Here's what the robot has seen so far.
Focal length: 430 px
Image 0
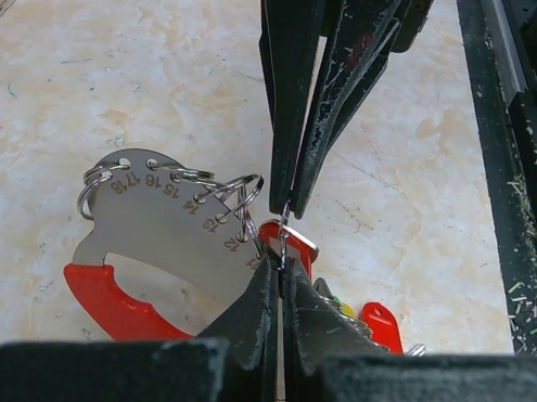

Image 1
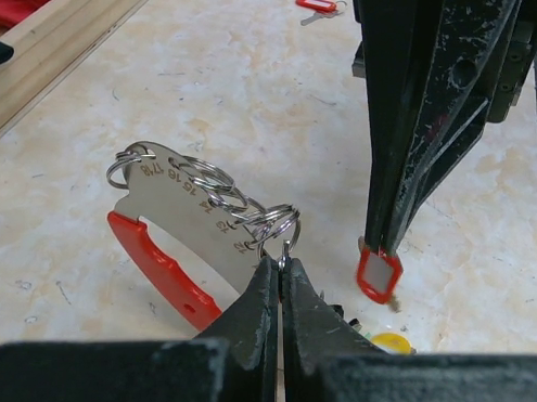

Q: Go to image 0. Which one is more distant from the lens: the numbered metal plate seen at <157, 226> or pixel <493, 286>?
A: Between the numbered metal plate seen at <157, 226> and pixel <493, 286>, the one lying at greater depth is pixel <493, 286>.
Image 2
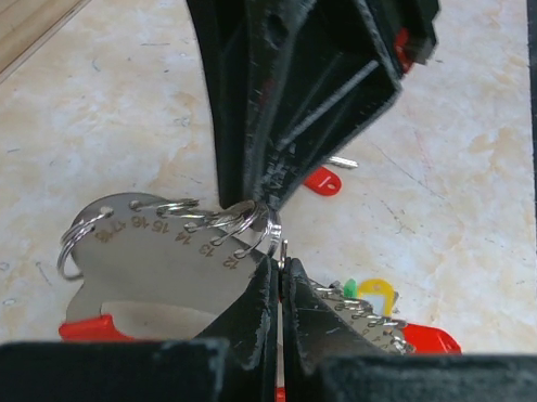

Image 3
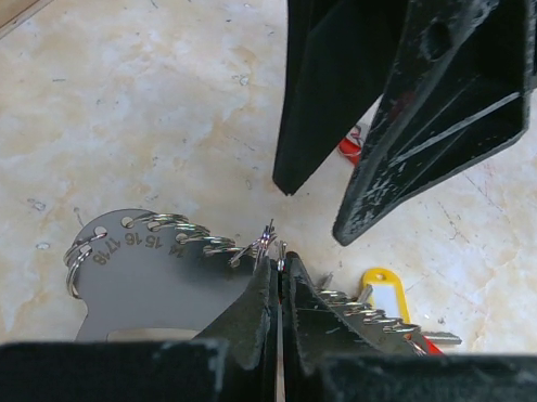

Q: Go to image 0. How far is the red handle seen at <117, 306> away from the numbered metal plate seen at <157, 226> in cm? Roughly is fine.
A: As the crow flies, the red handle seen at <117, 306> to the numbered metal plate seen at <157, 226> is 4 cm.
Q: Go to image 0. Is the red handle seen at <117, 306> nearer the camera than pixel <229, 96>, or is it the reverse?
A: Comparing how far the red handle seen at <117, 306> and pixel <229, 96> are from the camera, the nearer is the red handle seen at <117, 306>.
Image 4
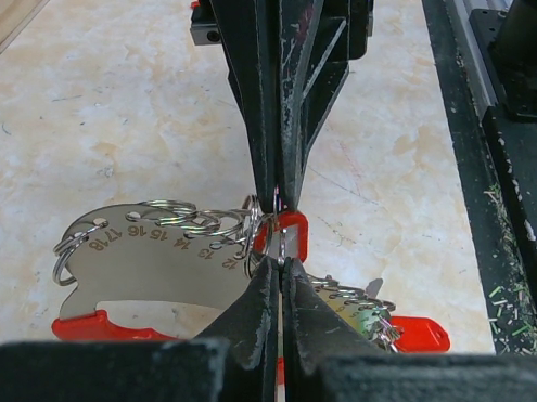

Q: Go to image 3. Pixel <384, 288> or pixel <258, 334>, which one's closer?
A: In the comparison between pixel <258, 334> and pixel <384, 288>, the closer to the camera is pixel <258, 334>.
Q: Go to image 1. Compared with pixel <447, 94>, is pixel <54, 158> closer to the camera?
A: No
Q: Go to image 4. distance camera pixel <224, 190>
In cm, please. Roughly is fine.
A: The range from the camera to pixel <224, 190> is 31 cm.
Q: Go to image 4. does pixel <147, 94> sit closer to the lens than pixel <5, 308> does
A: No
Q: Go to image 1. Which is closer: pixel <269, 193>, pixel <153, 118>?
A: Checking pixel <269, 193> against pixel <153, 118>, the one with less depth is pixel <269, 193>.
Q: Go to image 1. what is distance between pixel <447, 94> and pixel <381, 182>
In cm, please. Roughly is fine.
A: Taking depth into account, pixel <447, 94> and pixel <381, 182> are 4 cm apart.
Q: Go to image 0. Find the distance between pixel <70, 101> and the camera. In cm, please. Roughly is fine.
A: The distance from the camera to pixel <70, 101> is 32 cm.
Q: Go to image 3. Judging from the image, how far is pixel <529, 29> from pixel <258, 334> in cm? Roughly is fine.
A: Measured in 3D, the distance from pixel <529, 29> to pixel <258, 334> is 12 cm.
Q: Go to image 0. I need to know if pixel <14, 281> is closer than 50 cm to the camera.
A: Yes
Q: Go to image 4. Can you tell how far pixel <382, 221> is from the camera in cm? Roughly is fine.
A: Seen from the camera, pixel <382, 221> lies at a depth of 30 cm.
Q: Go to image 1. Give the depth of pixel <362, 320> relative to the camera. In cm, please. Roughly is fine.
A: Pixel <362, 320> has a depth from the camera of 25 cm.
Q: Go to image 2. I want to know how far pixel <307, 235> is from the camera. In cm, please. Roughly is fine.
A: Relative to the camera, pixel <307, 235> sits at a depth of 27 cm.
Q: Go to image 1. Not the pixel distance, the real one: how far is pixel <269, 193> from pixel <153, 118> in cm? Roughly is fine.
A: Pixel <153, 118> lies at a distance from pixel <269, 193> of about 12 cm.
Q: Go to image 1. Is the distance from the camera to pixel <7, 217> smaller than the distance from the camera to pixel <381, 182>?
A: No
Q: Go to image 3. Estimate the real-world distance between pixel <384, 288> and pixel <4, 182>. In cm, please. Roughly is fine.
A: A string stretched from pixel <384, 288> to pixel <4, 182> would measure 22 cm.
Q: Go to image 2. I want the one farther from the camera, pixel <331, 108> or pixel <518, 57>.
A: Between pixel <331, 108> and pixel <518, 57>, the object deeper in the scene is pixel <518, 57>.
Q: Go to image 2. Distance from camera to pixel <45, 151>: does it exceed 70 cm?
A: No
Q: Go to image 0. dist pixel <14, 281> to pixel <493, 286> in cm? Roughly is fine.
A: The real-world distance between pixel <14, 281> and pixel <493, 286> is approximately 28 cm.
